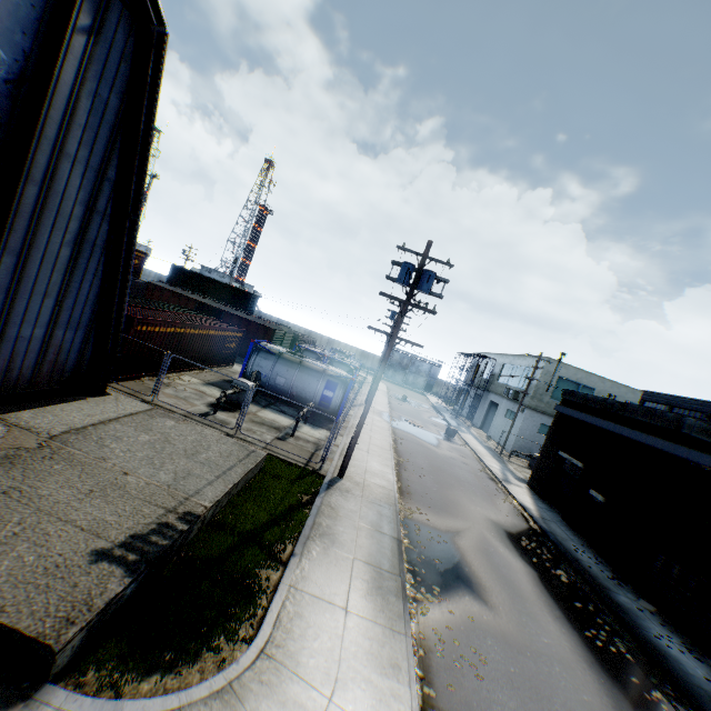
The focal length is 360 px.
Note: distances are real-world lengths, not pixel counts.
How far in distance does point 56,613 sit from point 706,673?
16.1 metres

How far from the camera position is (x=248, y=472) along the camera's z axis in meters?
10.9

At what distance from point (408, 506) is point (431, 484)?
13.1 feet

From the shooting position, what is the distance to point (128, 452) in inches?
372

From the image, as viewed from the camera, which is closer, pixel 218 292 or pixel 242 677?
pixel 242 677

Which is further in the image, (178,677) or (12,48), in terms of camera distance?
(12,48)

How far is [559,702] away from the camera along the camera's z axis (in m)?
7.50

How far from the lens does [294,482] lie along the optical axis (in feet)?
40.3

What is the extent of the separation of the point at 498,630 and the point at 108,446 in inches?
440

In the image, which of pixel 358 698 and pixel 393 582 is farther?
pixel 393 582

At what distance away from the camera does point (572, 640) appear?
9.75 m

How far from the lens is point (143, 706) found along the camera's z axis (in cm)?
468

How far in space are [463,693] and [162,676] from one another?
5501 mm

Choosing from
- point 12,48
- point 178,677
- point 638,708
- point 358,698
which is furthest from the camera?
point 638,708

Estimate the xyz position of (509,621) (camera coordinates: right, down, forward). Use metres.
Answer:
(4.13, 7.15, 9.55)

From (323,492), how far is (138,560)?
6.87m

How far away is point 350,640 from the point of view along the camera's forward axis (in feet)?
22.5

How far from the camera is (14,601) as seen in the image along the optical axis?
15.9 ft

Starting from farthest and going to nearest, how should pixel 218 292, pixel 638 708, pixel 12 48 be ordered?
1. pixel 218 292
2. pixel 638 708
3. pixel 12 48

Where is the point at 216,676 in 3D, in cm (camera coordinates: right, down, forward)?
(-210, 483, 536)

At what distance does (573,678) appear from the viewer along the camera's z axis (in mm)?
8352

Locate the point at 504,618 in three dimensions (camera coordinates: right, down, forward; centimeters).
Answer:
(404, 711, 962)

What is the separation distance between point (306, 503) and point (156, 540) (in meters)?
5.43
